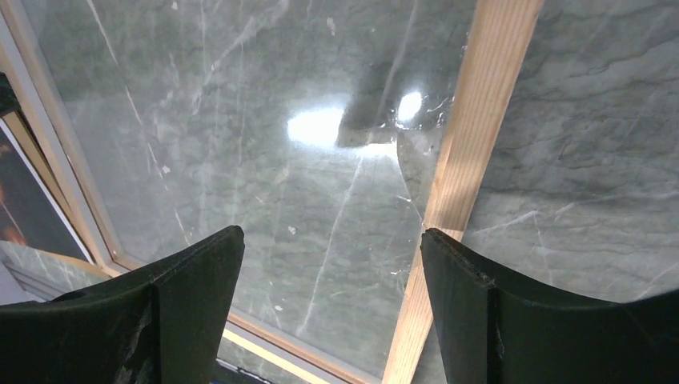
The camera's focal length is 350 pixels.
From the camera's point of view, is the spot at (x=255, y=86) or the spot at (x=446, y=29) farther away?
spot at (x=255, y=86)

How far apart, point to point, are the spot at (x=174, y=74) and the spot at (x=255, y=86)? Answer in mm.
60

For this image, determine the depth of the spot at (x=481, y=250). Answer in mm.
178

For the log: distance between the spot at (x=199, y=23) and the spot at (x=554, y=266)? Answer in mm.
218

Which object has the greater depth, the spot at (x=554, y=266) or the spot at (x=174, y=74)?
spot at (x=174, y=74)

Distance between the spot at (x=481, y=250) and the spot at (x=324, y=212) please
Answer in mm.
91

